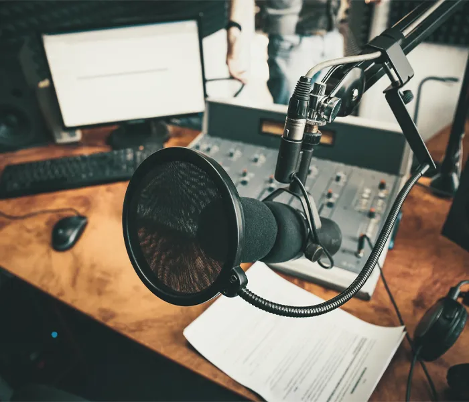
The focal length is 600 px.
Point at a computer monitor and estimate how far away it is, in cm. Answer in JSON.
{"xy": [127, 75], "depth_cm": 177.9}
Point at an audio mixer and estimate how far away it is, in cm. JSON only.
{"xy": [330, 181], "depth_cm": 153.4}
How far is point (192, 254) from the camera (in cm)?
94.0
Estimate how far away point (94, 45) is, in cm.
172.0
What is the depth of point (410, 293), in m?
1.31
